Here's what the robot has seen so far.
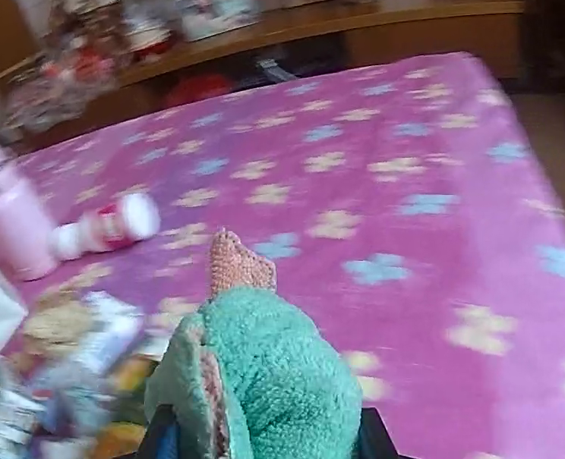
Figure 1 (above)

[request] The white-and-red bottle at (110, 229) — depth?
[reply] 0.444m.
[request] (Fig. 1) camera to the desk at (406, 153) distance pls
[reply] 0.478m.
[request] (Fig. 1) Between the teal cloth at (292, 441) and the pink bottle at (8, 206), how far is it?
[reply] 0.445m.
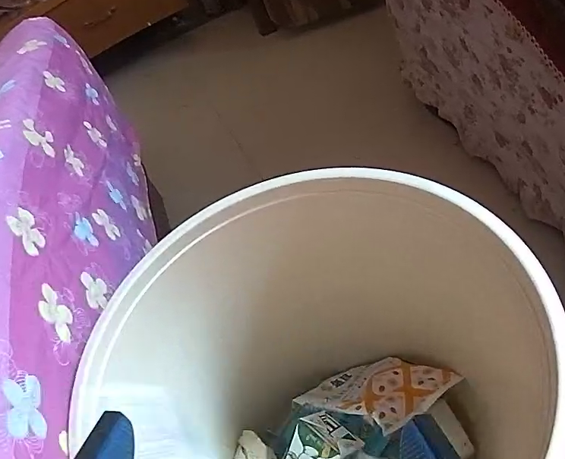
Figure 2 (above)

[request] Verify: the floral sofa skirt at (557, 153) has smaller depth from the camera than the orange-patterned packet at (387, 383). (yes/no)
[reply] No.
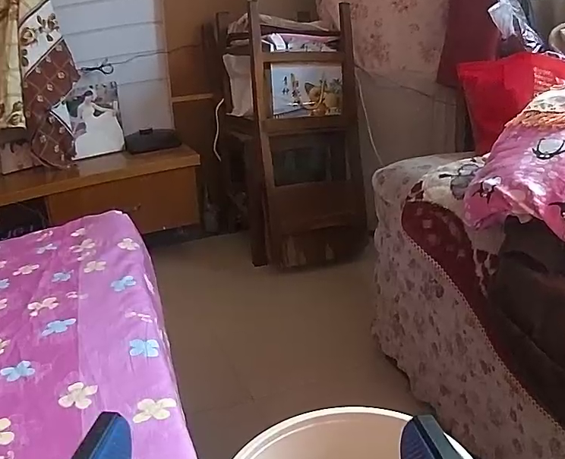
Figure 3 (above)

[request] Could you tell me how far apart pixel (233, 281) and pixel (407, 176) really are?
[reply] 0.833m.
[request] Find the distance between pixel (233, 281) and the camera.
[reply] 1.563m.
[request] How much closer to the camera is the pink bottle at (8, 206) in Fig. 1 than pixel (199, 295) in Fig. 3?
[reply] 1.049m.
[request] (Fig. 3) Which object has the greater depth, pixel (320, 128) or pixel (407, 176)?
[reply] Pixel (320, 128).
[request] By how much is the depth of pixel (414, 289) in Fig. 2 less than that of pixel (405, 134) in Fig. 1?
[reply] 0.196m.
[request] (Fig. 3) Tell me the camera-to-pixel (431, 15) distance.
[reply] 1.506m.
